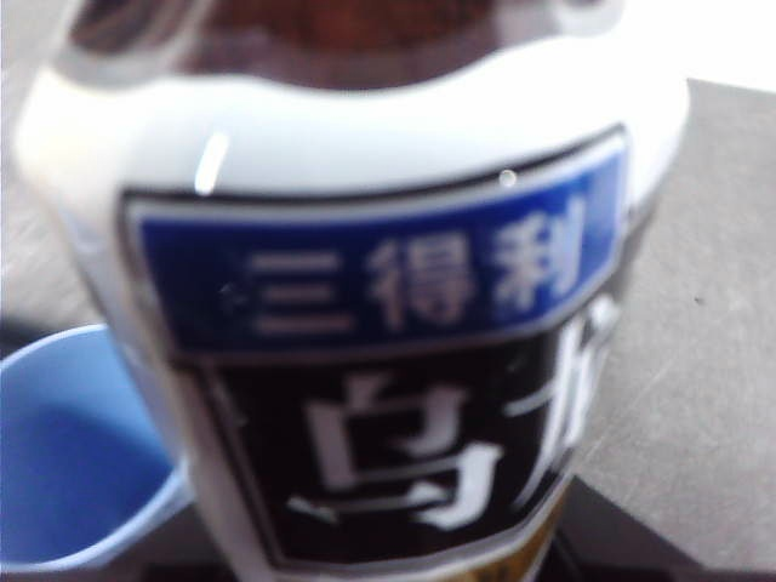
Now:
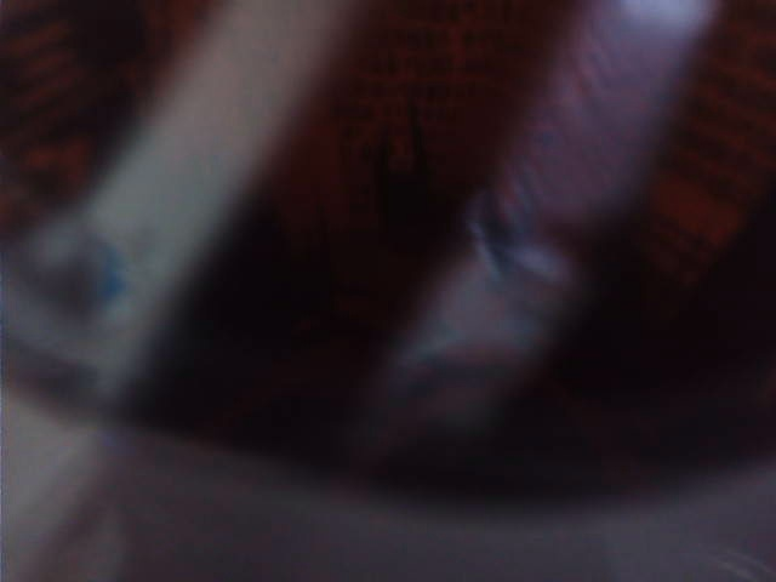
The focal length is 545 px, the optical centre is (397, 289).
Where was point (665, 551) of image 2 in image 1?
on the gripper
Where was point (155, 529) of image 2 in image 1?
on the gripper
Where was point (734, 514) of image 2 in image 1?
on the gripper
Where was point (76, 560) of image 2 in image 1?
on the gripper
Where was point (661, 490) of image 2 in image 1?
on the gripper
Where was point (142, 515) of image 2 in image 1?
on the gripper
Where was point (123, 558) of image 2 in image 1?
on the gripper
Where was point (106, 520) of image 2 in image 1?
on the gripper
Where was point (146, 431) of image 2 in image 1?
on the gripper
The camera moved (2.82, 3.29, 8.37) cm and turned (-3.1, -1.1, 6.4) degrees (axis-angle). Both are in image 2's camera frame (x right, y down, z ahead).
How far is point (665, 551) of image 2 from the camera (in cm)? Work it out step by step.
Match in image 1: it moves with the camera, so can't triangulate
Depth ≈ 9.2 cm
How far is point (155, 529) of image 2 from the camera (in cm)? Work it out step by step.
Match in image 1: it moves with the camera, so can't triangulate
Depth ≈ 9.9 cm
